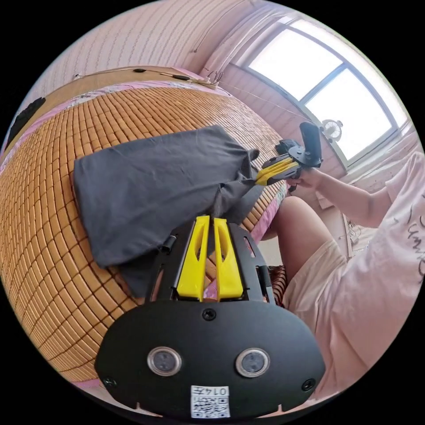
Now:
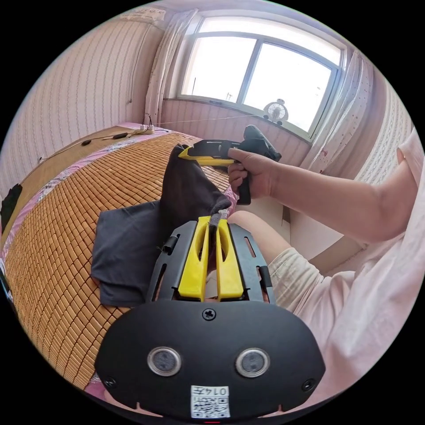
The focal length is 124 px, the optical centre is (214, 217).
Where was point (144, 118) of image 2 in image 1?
[201, 72]
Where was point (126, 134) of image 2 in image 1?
[187, 78]
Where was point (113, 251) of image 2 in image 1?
[202, 193]
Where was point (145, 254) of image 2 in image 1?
[240, 210]
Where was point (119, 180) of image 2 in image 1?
[194, 117]
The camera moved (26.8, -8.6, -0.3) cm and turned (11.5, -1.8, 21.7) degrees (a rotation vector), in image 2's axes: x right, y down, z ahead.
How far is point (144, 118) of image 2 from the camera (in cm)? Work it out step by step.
Match in image 1: (201, 72)
Lens distortion: too large to triangulate
Estimated depth: about 150.0 cm
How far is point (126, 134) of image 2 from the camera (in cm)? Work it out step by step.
Match in image 1: (187, 78)
Lens distortion: too large to triangulate
Estimated depth: about 89.7 cm
